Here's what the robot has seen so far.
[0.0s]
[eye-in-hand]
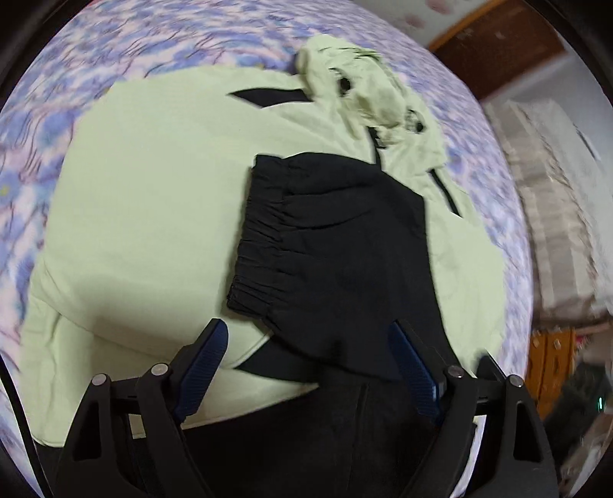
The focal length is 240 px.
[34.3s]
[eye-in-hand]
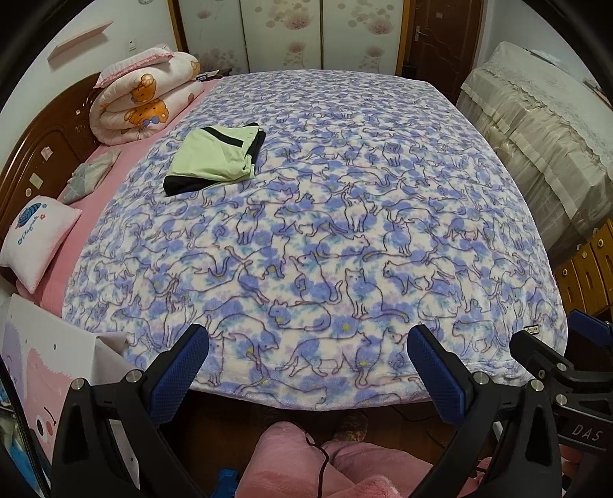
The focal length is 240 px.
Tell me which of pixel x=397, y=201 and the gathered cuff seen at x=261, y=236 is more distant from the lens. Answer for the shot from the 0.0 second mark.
Pixel x=397, y=201 is the more distant one.
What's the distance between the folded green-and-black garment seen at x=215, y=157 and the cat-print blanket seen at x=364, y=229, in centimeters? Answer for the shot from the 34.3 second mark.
~49.4 centimetres
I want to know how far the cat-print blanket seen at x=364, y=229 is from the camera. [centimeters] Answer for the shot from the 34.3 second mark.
Maybe 51.6 centimetres.
